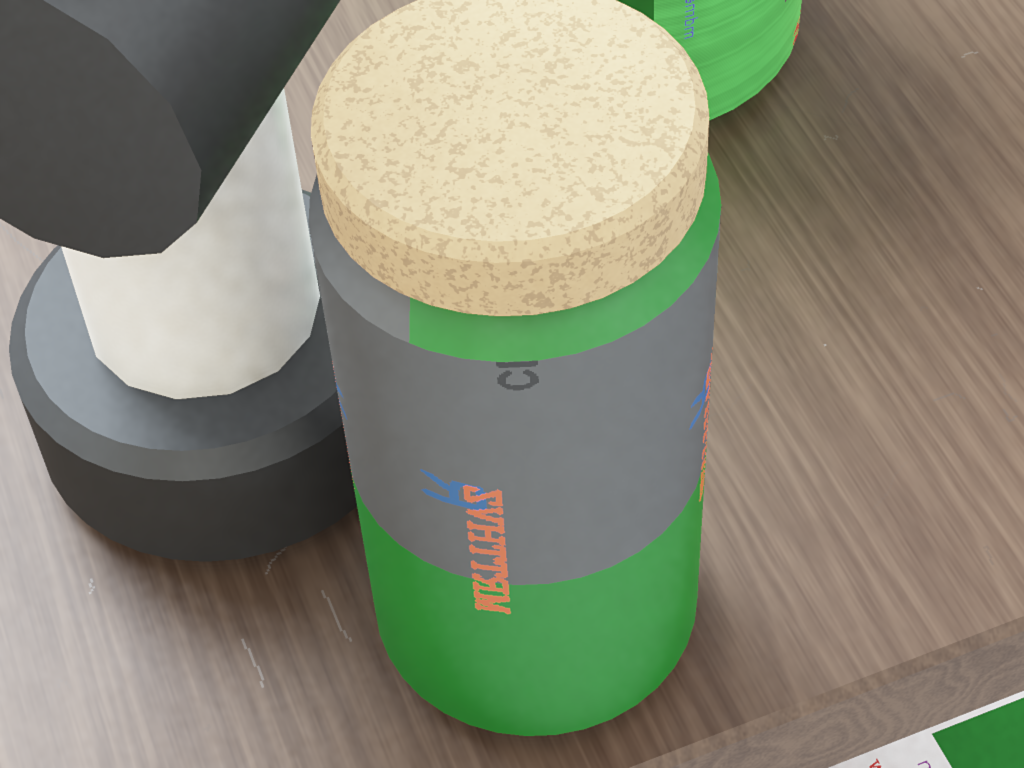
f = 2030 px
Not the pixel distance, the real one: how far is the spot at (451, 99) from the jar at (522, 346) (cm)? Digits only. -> 3.7
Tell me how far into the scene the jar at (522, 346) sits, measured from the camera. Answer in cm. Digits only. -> 28.2
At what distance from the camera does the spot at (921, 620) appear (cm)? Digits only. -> 38.6
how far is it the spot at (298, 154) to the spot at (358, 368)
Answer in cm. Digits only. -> 17.7
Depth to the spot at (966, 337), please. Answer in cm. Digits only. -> 42.8
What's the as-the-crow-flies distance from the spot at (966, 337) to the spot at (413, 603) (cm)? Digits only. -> 14.7
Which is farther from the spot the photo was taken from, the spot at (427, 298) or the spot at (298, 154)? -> spot at (298, 154)
